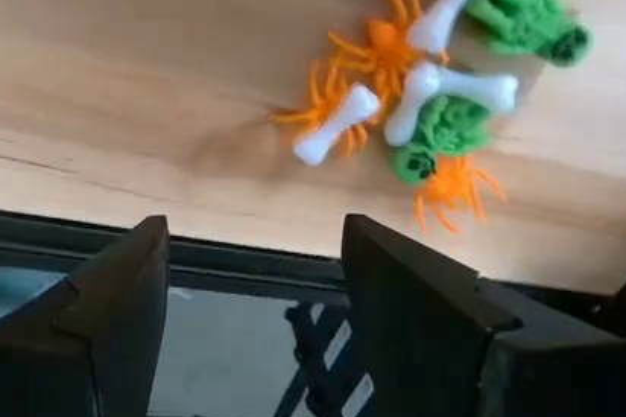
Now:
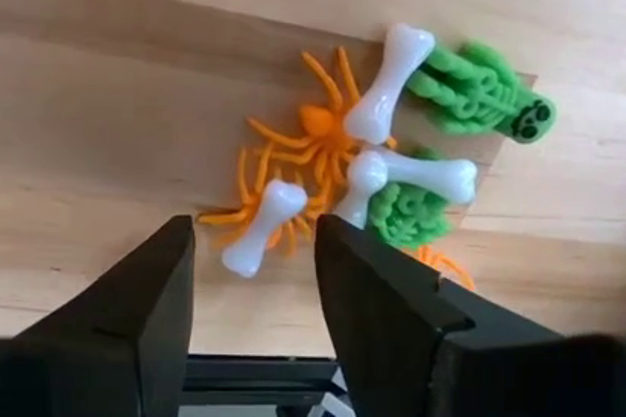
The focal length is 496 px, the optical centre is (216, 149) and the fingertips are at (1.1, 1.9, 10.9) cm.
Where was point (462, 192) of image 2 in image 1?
[504, 102]
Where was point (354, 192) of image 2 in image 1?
[408, 98]
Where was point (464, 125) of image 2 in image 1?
[509, 46]
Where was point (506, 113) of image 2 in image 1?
[548, 38]
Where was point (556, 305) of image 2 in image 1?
[576, 234]
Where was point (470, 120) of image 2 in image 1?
[515, 43]
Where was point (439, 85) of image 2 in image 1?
[492, 8]
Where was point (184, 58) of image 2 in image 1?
out of view
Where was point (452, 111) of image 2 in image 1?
[500, 32]
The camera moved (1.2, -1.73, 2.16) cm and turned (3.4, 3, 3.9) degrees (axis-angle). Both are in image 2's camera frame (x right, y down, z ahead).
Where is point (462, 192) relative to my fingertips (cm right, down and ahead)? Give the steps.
Same point in image 1: (504, 102)
Lens distortion: small
With the camera's turn undone = (504, 102) rotated by (-3.4, -3, -3.9) degrees = (466, 115)
Shift in y = 115 - 192 = -77 px
Pixels from centre = 115 - 149 = -34 px
Depth = (focal length * move down - pixels from centre * move ahead) / shift = (496 * (-1.73) - (-34) * 2.16) / (-77) = (-858.08 - (-73.44)) / (-77) = -784.64 / (-77) = 10.2 cm
Right of the camera = (x - centre x) * depth / focal length = (462 - 216) * 10.2 / 496 = 5.1 cm
Down from the camera = (y - centre y) * depth / focal length = (192 - 149) * 10.2 / 496 = 0.9 cm
From the fingertips = (right, down, depth) - fingertips = (5.1, 0.9, 10.2) - (1.1, 1.9, 10.9) = (4.0, -1.0, -0.7) cm
Between the fingers? maybe
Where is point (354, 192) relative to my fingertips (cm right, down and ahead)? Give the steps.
Same point in image 1: (408, 98)
Lens distortion: small
With the camera's turn undone = (408, 98) rotated by (-3.4, -3, -3.9) degrees = (375, 116)
Shift in y = 116 - 192 = -76 px
Pixels from centre = 116 - 149 = -33 px
Depth = (focal length * move down - pixels from centre * move ahead) / shift = (496 * (-1.73) - (-33) * 2.16) / (-76) = (-858.08 - (-71.28)) / (-76) = -786.8 / (-76) = 10.4 cm
Right of the camera = (x - centre x) * depth / focal length = (354 - 216) * 10.4 / 496 = 2.9 cm
Down from the camera = (y - centre y) * depth / focal length = (192 - 149) * 10.4 / 496 = 0.9 cm
From the fingertips = (right, down, depth) - fingertips = (2.9, 0.9, 10.4) - (1.1, 1.9, 10.9) = (1.8, -1.0, -0.5) cm
Between the fingers? maybe
